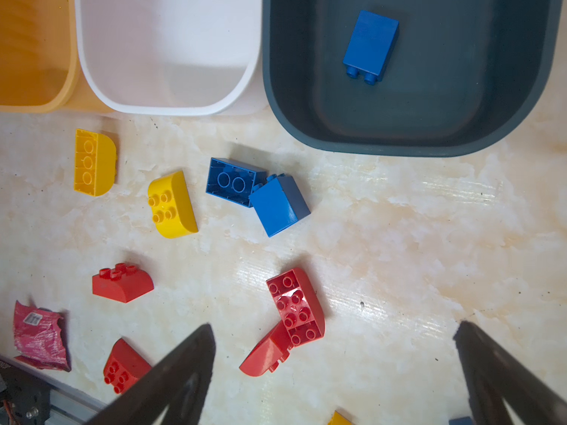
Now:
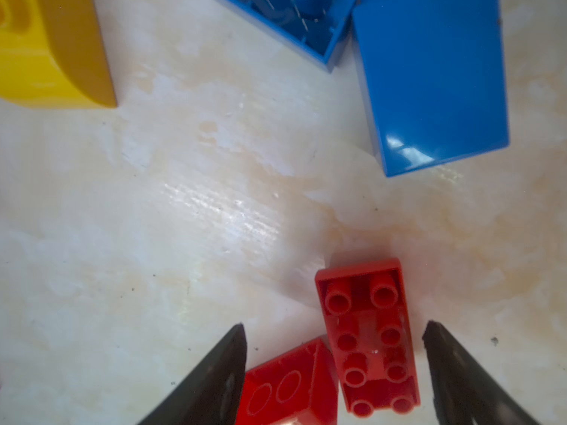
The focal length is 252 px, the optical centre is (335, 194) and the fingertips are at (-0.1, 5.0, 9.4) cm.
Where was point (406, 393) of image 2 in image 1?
[311, 328]
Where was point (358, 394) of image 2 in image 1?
[292, 332]
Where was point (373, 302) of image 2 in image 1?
[285, 285]
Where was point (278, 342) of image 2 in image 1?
[268, 324]
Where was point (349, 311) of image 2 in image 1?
[280, 292]
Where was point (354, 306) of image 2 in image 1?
[280, 289]
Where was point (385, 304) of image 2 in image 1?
[289, 285]
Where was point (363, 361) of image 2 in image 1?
[291, 316]
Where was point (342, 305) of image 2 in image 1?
[276, 290]
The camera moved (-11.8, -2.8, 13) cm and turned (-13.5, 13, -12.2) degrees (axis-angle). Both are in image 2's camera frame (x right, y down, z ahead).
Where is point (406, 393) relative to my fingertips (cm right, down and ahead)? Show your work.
Match in image 1: (311, 328)
Lens distortion: small
With the camera's turn undone = (311, 328) rotated by (13.5, -13, 12.2) degrees = (235, 251)
Parallax in x = 235 - 406 = -171 px
Pixels from centre = 235 - 335 = -100 px
Depth = (focal length * move right - pixels from centre * move ahead) / parallax = (252 * (-11.8) - (-100) * 13) / (-171) = (-2973.6 - (-1300)) / (-171) = -1673.6 / (-171) = 9.8 cm
Right of the camera ≈ 2.8 cm
Down from the camera ≈ 7.3 cm
From the fingertips = (right, down, depth) - fingertips = (2.8, 7.3, 9.8) - (-0.1, 5.0, 9.4) = (2.9, 2.3, 0.4) cm
Between the fingers? no
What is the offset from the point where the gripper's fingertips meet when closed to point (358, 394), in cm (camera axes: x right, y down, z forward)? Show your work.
Match in image 1: (292, 332)
Lens distortion: small
With the camera's turn undone = (292, 332) rotated by (13.5, -13, 12.2) degrees = (214, 252)
Parallax in x = 214 - 358 = -144 px
Pixels from centre = 214 - 335 = -121 px
Depth = (focal length * move right - pixels from centre * move ahead) / parallax = (252 * (-11.8) - (-121) * 13) / (-144) = (-2973.6 - (-1573)) / (-144) = -1400.6 / (-144) = 9.7 cm
Right of the camera ≈ 0.9 cm
Down from the camera ≈ 7.2 cm
From the fingertips = (right, down, depth) - fingertips = (0.9, 7.2, 9.7) - (-0.1, 5.0, 9.4) = (1.0, 2.2, 0.3) cm
Between the fingers? no
